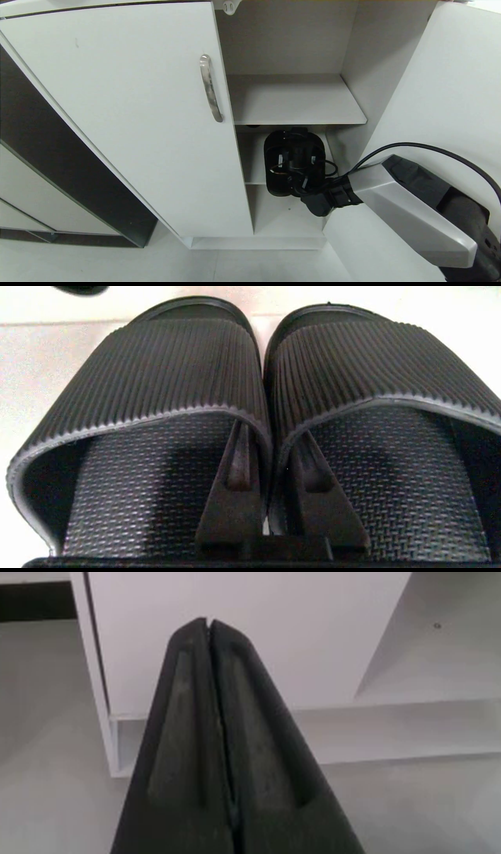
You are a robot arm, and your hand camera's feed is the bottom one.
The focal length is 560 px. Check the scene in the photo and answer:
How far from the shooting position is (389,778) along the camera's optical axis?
719 mm

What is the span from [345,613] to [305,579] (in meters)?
0.059

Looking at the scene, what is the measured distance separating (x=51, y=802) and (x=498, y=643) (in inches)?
20.96

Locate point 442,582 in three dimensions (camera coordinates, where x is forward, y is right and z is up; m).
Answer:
(0.688, 0.223, 0.155)

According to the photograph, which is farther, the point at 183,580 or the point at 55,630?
the point at 55,630

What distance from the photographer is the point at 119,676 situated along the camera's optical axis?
1.644 feet

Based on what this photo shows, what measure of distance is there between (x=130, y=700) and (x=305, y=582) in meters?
0.205

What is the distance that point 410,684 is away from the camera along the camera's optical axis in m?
0.612

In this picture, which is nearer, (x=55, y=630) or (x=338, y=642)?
(x=338, y=642)

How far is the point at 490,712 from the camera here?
74.6cm

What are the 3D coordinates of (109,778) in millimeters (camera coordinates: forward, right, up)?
(666, -171, -79)

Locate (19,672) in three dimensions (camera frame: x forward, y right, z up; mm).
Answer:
(724, -316, 53)

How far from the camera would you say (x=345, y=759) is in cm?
69.7

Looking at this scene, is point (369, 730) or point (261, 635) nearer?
point (261, 635)

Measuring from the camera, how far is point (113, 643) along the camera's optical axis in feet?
1.516

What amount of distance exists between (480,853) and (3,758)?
56.4cm

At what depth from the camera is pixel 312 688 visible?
0.563 m

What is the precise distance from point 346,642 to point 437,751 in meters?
0.268

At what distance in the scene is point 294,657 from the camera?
0.517 metres

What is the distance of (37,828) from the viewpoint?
0.621 metres

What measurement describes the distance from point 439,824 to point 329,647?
29.8 cm
